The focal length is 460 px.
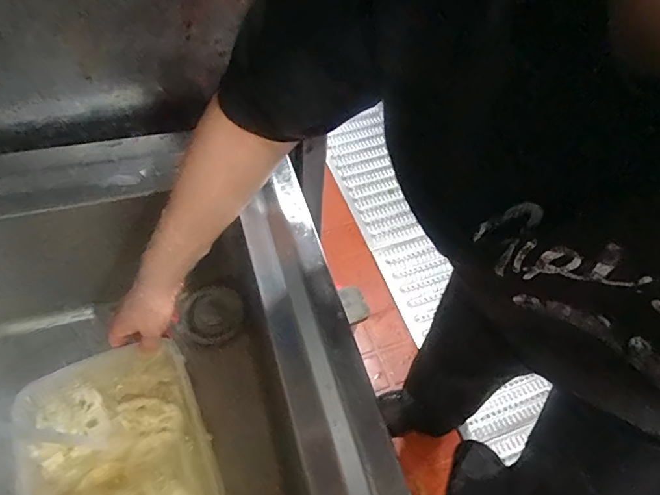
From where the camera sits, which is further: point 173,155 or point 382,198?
point 382,198

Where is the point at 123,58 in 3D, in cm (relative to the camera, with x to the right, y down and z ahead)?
(-20.4, -18.8, 44.9)

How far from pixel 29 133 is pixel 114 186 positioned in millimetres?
104

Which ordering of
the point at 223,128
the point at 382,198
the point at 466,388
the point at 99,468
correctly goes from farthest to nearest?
1. the point at 382,198
2. the point at 466,388
3. the point at 99,468
4. the point at 223,128

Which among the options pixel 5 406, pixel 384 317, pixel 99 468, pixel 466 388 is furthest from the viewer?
pixel 384 317

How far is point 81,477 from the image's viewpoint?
1.463 ft

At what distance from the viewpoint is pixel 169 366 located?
1.678 feet

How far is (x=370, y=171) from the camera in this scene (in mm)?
1460

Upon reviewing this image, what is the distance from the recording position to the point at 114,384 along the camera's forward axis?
19.53 inches

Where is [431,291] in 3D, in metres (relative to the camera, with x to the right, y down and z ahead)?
(0.281, 0.122, 1.279)

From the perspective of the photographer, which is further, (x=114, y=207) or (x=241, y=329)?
(x=241, y=329)

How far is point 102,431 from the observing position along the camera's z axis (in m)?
0.468

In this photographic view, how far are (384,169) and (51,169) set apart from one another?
112.7cm

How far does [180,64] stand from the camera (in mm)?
467

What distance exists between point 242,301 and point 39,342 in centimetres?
25.9

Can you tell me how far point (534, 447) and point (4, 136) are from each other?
65.8 centimetres

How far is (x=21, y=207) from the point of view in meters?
0.435

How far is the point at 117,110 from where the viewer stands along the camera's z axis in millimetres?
488

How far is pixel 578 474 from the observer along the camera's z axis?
1.544 feet

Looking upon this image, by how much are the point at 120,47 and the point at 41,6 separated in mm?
73

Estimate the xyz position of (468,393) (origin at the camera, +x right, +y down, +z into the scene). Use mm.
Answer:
(262, 276, 869)

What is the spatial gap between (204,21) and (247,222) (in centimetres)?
20.2

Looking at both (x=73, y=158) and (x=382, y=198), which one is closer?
(x=73, y=158)
